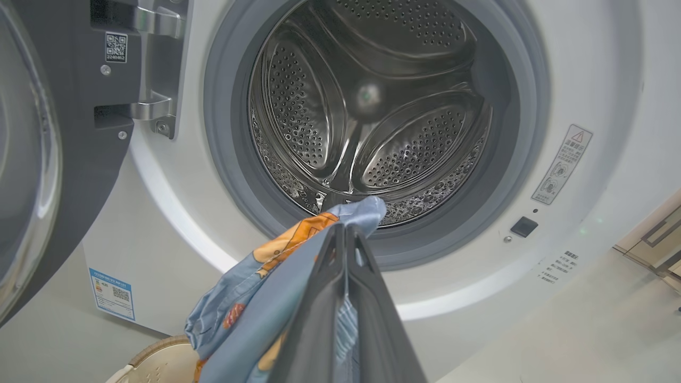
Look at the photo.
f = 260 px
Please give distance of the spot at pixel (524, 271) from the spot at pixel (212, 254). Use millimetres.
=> 350 mm
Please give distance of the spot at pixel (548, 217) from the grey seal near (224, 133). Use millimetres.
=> 329 mm
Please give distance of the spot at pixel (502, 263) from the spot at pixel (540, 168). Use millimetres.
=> 115 mm
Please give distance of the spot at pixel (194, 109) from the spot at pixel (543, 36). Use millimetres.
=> 284 mm
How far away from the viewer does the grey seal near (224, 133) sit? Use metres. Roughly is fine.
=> 0.24 m
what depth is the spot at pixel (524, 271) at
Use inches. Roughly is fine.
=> 11 in
